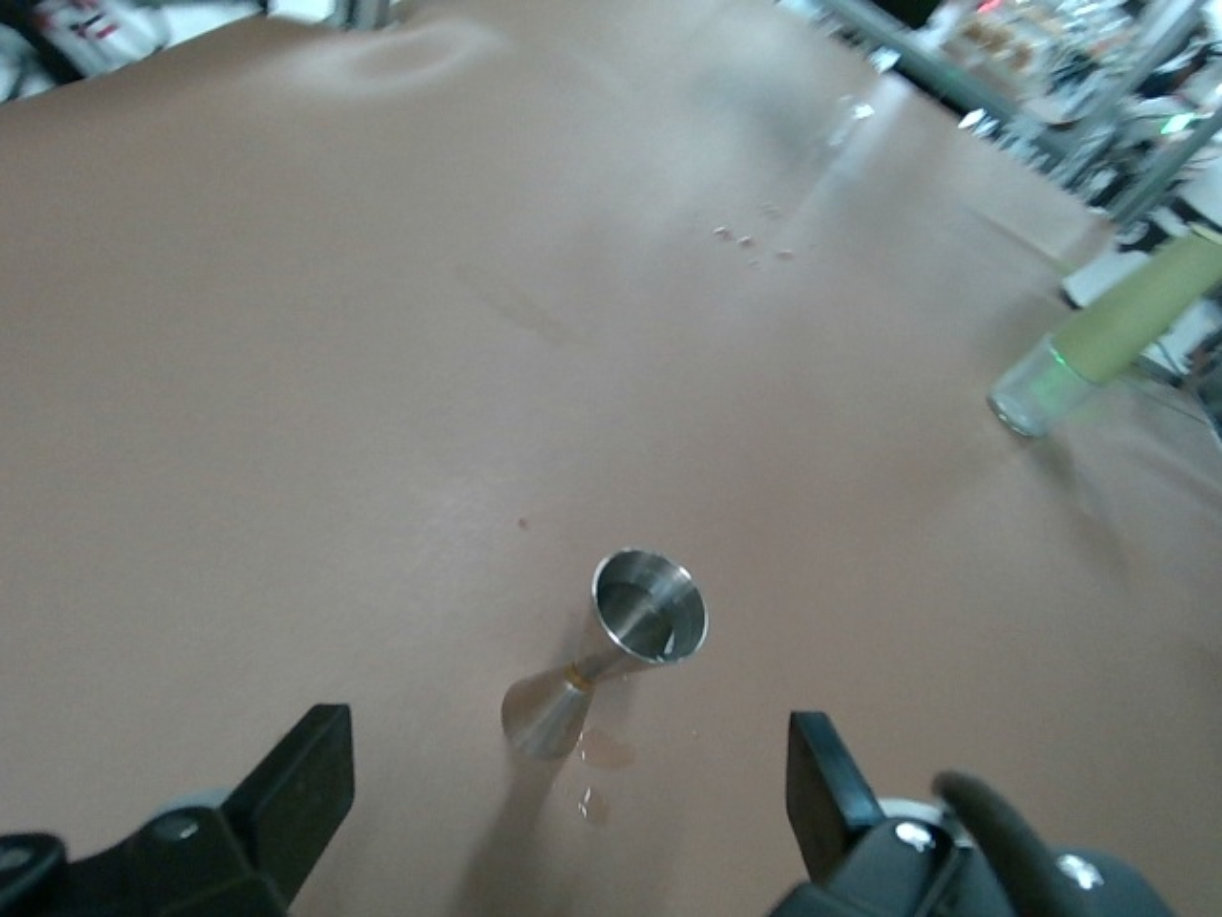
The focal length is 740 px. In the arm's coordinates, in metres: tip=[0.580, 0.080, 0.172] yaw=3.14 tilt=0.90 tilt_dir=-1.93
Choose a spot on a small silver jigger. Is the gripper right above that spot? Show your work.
Small silver jigger: pixel (646, 621)
Going straight down, the gripper lands at: (409, 914)
Gap right in the image ≈ 0.062 m
Gap up in the image ≈ 0.092 m
Image right, in the arm's axes = (cos(yaw), sin(yaw)) = (cos(3.14), sin(3.14)) = (-1.000, 0.002)
Image up, in the arm's axes = (-sin(yaw), cos(yaw)) = (-0.002, -1.000)
Move = gap right × image right + gap up × image up = 0.062 × (-1.000, 0.002) + 0.092 × (-0.002, -1.000) = (-0.062, -0.092) m
Goal = tip + move = (0.580, 0.080) + (-0.062, -0.092) = (0.518, -0.012) m
Length of the move = √((-0.062)² + (-0.092)²) = 0.111 m
Lined up (within 0.02 m)? 0.111 ≥ 0.02, so no
